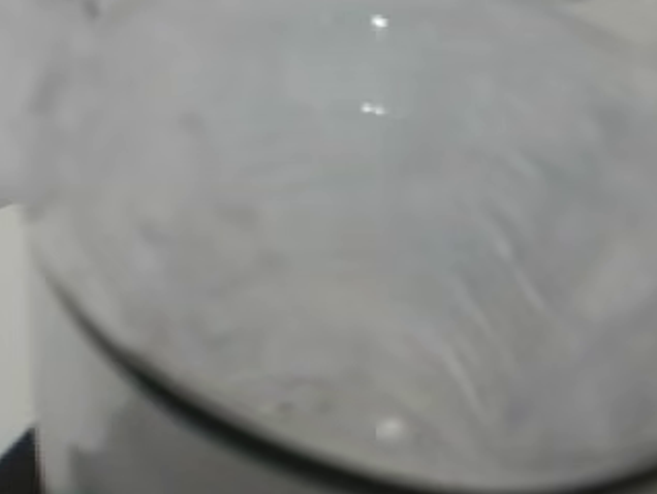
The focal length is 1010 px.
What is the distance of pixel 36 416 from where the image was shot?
29.1 centimetres

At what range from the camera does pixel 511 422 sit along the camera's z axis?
10.24 inches

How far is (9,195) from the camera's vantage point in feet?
1.260

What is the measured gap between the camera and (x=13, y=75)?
0.336 meters
